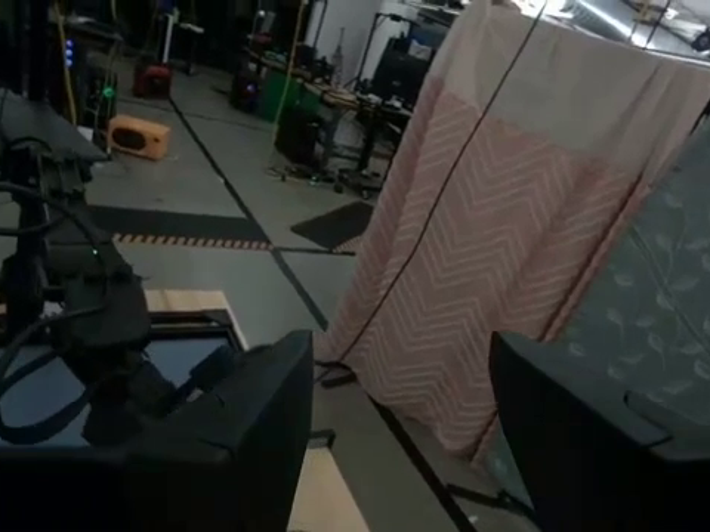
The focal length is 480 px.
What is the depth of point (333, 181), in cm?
477.7
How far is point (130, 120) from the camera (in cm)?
375.5
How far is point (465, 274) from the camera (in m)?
1.876
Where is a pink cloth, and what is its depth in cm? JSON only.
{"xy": [582, 132], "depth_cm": 159.4}
